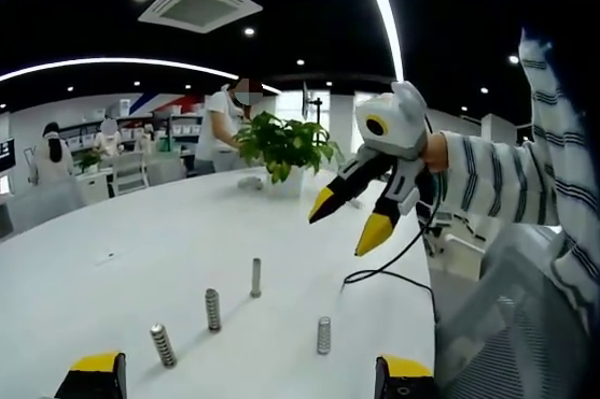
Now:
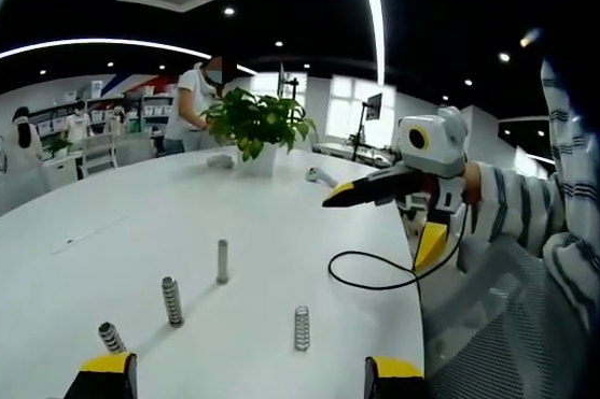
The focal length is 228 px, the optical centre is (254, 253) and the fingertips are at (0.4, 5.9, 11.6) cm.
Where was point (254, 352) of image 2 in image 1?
[282, 356]
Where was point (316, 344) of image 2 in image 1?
[336, 350]
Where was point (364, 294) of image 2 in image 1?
[382, 307]
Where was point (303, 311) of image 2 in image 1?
[325, 321]
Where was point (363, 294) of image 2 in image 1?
[381, 307]
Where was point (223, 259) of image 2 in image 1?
[256, 275]
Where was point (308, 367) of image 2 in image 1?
[328, 371]
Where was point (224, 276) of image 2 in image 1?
[257, 291]
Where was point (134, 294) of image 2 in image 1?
[173, 306]
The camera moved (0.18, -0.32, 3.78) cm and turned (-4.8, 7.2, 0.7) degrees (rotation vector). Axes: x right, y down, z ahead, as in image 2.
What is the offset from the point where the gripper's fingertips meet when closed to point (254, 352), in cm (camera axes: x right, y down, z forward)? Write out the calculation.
In image 1: (282, 356)
Lens distortion: too large to triangulate
Depth by eye ≈ 20.4 cm
Right of the camera ≈ 0.0 cm
Down from the camera ≈ 9.4 cm
Offset = (right, down, depth) − fingertips = (0.0, 9.4, 20.4) − (0.4, 5.9, 11.6) = (-0.4, 3.5, 8.8) cm
Would closing now pinch that exact spot? no
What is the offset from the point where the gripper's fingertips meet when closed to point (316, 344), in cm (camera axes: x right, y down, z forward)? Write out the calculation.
In image 1: (336, 350)
Lens distortion: too large to triangulate
Depth by eye ≈ 21.6 cm
Right of the camera ≈ 6.4 cm
Down from the camera ≈ 9.3 cm
Offset = (right, down, depth) − fingertips = (6.4, 9.3, 21.6) − (0.4, 5.9, 11.6) = (6.0, 3.4, 10.0) cm
Would closing now pinch that exact spot? no
